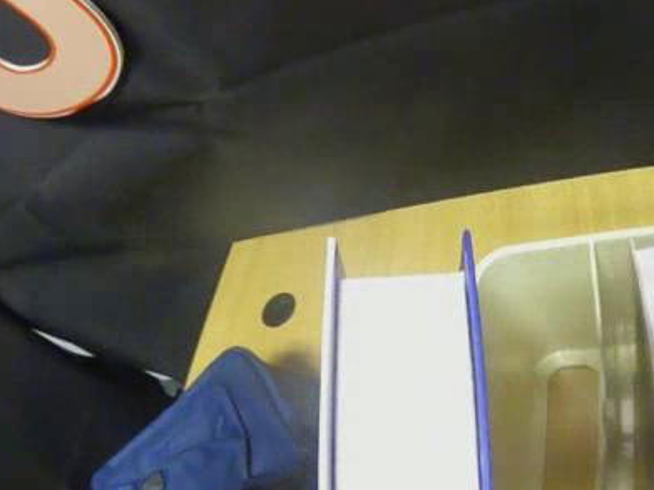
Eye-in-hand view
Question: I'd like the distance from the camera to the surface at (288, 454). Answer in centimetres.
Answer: 43 centimetres

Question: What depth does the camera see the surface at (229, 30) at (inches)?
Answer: 16 inches

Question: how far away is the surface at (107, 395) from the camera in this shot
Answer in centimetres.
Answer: 88 centimetres

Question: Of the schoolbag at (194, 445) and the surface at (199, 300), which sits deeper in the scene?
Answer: the surface at (199, 300)

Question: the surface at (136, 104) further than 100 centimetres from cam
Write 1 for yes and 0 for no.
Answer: 0

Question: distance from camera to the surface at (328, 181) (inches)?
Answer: 24 inches

